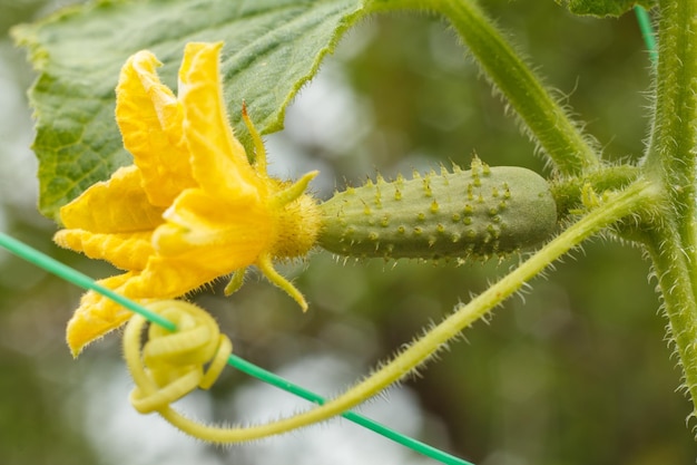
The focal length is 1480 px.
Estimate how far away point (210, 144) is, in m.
0.19
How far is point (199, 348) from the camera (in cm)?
18.1
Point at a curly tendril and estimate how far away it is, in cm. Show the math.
Position in the image: (174, 355)
Opposite edges: (130, 401), (210, 316)
Size in pixels = sqrt((210 - 130)^2 + (401 - 316)^2) = 117 px
Actual size ≈ 1.4 cm
Distance = focal length * actual size / size in pixels = 1480 * 1.4 / 117 = 17.7 cm
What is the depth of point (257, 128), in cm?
21.2
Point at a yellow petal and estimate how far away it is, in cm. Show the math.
Position in the image: (153, 129)
Opposite edges: (134, 55), (170, 203)
Size in pixels = sqrt((170 - 134)^2 + (203 - 55)^2) = 152 px
Actual size ≈ 2.0 cm
Distance = focal length * actual size / size in pixels = 1480 * 2.0 / 152 = 19.5 cm
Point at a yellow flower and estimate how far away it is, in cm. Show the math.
Position in the image: (182, 199)
Opposite edges: (77, 352), (222, 45)
Size in pixels = sqrt((222 - 77)^2 + (352 - 45)^2) = 340 px
Actual size ≈ 4.5 cm
Distance = focal length * actual size / size in pixels = 1480 * 4.5 / 340 = 19.6 cm
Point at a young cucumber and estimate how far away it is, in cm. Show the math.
Position in the image: (441, 214)
Opposite edges: (323, 225), (555, 205)
Size in pixels = sqrt((555 - 323)^2 + (225 - 205)^2) = 233 px
Actual size ≈ 3.2 cm
Distance = focal length * actual size / size in pixels = 1480 * 3.2 / 233 = 20.3 cm
